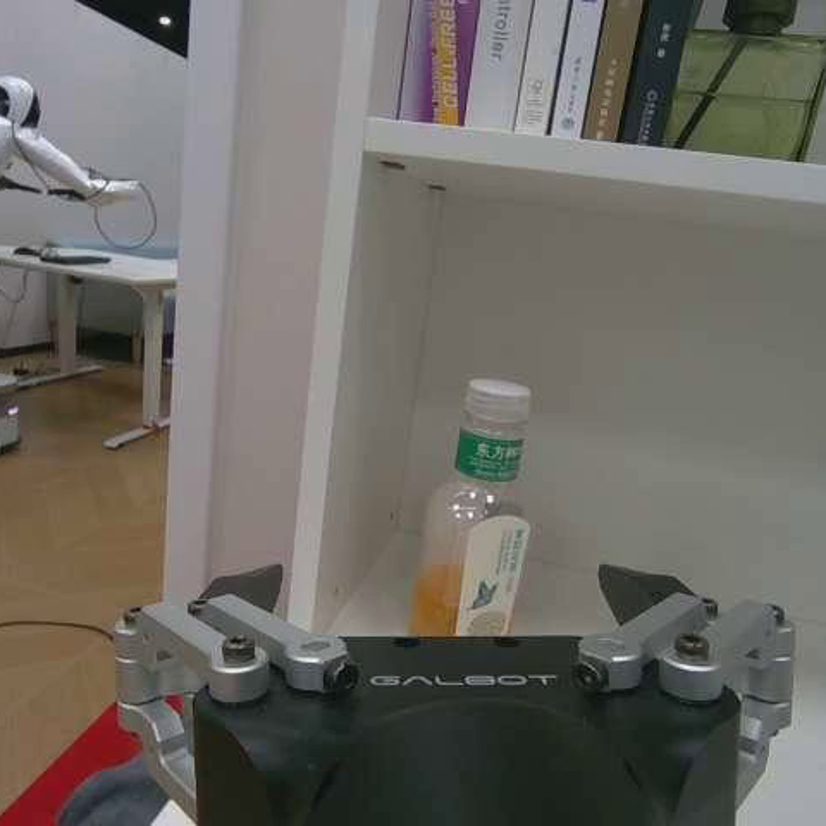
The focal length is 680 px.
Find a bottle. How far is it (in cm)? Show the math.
Position in the image: (475, 529)
Edges: (426, 503), (520, 515)
Size in the image = sqrt((520 - 426)^2 + (515 - 503)^2) = 95 px
Physical size ≈ 6.1 cm
Distance from the camera = focal length * physical size / size in the image = 680 * 6.1 / 95 = 43.7 cm
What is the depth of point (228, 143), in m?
0.640
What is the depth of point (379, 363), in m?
0.503
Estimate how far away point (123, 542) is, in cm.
212.3
